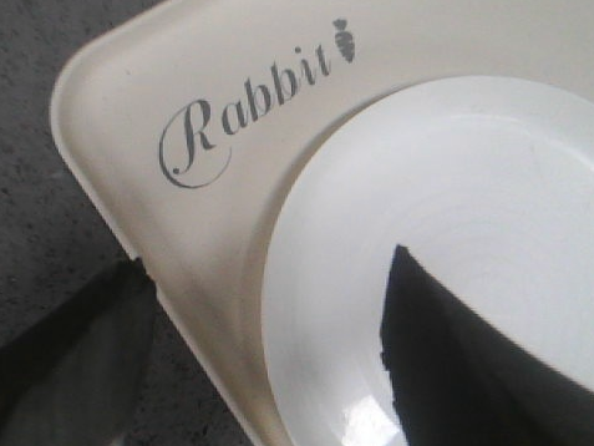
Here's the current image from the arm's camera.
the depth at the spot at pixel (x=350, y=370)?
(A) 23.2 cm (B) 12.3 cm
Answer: (A) 23.2 cm
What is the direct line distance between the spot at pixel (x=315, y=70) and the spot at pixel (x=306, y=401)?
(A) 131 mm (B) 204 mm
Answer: (A) 131 mm
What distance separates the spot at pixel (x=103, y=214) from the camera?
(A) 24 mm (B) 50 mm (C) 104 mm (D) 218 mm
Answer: (D) 218 mm
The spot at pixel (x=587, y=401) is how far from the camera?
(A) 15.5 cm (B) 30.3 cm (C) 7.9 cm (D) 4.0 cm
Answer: (C) 7.9 cm
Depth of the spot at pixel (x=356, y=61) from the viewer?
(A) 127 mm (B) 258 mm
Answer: (B) 258 mm
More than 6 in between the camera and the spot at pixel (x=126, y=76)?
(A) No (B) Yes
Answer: (B) Yes
